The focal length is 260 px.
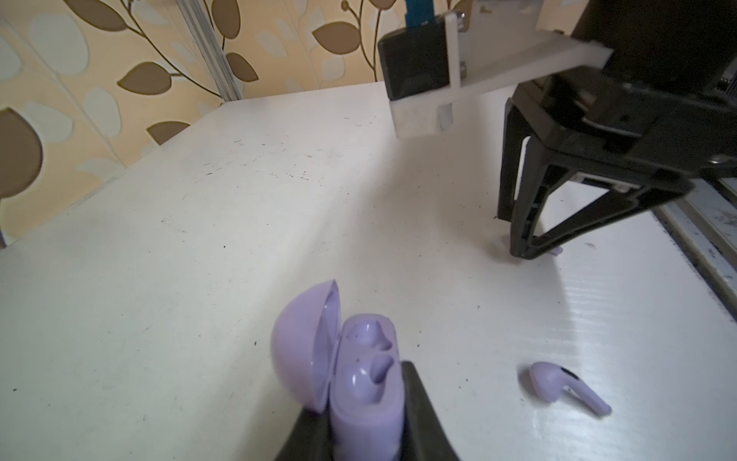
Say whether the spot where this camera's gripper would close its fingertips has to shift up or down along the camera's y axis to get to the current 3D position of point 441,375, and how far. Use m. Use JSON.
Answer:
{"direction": "down", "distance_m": 0.026}

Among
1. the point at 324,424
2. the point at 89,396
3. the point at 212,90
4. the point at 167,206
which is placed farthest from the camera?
the point at 212,90

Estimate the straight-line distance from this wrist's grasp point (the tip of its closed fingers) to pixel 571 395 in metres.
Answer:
0.111

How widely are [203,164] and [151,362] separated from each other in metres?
0.313

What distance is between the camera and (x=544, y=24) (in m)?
0.112

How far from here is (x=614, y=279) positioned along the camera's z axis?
16.4 cm

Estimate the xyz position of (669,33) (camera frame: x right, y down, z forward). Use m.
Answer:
(0.103, -0.063, 0.088)

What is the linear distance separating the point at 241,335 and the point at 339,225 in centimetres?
11.7

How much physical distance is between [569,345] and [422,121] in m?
0.141

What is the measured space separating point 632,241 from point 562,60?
15.0 centimetres

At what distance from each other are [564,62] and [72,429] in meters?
0.323

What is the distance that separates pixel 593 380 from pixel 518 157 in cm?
12.2

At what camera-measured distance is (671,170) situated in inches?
4.19

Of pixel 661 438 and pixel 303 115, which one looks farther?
pixel 303 115

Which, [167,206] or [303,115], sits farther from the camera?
[303,115]

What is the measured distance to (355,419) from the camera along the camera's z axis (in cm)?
6.3

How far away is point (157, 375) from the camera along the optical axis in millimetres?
175

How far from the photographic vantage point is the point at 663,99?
0.083m

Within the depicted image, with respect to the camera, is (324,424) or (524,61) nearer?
(324,424)

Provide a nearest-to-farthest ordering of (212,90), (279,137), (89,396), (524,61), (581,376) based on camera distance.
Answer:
(524,61) → (581,376) → (89,396) → (279,137) → (212,90)

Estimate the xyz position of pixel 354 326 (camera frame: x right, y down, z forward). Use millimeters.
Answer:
(-5, 32, 92)

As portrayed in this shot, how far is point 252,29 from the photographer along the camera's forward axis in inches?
23.78

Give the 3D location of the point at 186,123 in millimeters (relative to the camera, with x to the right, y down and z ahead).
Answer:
(-424, -232, 598)

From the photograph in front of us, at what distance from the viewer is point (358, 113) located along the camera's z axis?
44.1cm

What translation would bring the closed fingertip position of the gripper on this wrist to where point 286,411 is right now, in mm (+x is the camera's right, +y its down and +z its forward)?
(-46, 45, 52)

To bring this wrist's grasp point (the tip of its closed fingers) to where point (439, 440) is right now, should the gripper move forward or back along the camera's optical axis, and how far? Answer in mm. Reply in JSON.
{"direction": "back", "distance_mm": 32}

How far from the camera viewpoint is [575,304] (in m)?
0.158
